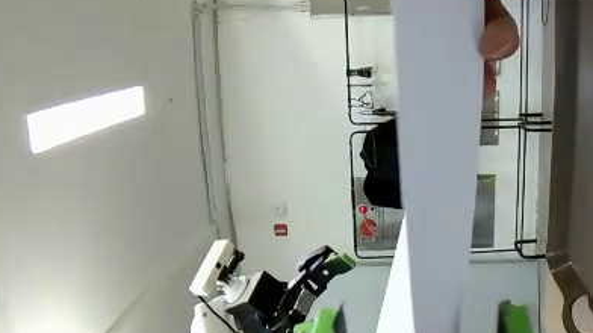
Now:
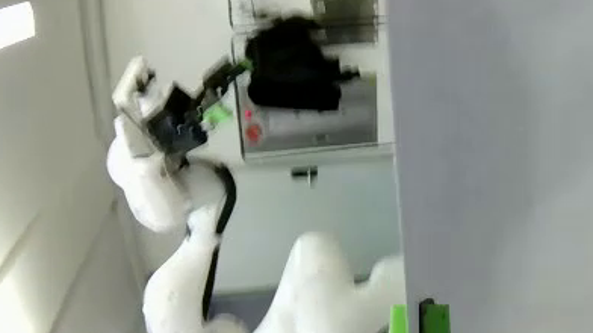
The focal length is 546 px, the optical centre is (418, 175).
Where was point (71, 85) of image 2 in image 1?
[183, 167]
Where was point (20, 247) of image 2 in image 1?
[115, 327]
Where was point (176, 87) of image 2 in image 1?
[264, 276]
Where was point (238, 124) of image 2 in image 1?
[352, 220]
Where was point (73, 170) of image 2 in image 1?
[179, 252]
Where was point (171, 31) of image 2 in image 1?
[288, 120]
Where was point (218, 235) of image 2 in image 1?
out of view
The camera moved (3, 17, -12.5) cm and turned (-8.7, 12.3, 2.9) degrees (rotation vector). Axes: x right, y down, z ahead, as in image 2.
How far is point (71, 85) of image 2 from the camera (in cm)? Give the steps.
Same point in image 1: (183, 167)
Lens distortion: too large to triangulate
Estimated depth ≈ 338.6 cm
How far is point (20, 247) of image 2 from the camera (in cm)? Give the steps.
Same point in image 1: (115, 327)
Lens distortion: too large to triangulate
Estimated depth ≈ 248.0 cm
